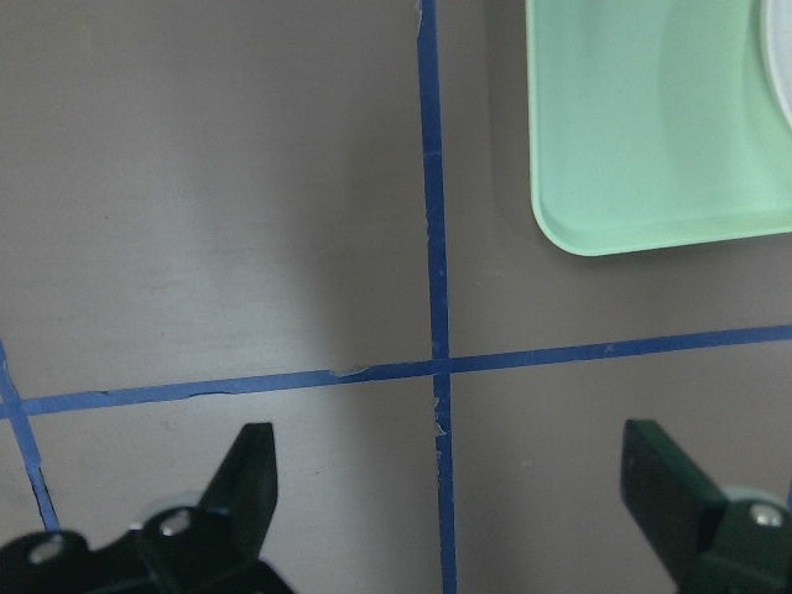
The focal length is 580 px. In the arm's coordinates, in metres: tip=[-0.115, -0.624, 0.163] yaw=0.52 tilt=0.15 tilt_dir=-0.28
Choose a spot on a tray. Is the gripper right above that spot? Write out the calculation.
Tray: pixel (661, 135)
Going straight down, the gripper lands at: (401, 272)
Offset right in the picture ≈ 0.138 m
Offset up in the picture ≈ 0.070 m
Picture right, in the arm's axes = (cos(yaw), sin(yaw)) = (cos(0.52), sin(0.52)) = (0.868, 0.497)
Picture up, in the arm's axes = (-sin(yaw), cos(yaw)) = (-0.497, 0.868)
Move = offset right × picture right + offset up × picture up = 0.138 × (0.868, 0.497) + 0.070 × (-0.497, 0.868) = (0.085, 0.129) m
New position = tip + move = (-0.115, -0.624) + (0.085, 0.129) = (-0.030, -0.495) m
Distance to move = √(0.085² + 0.129²) = 0.154 m
Lined up (within 0.02 m)? 0.154 ≥ 0.02, so no
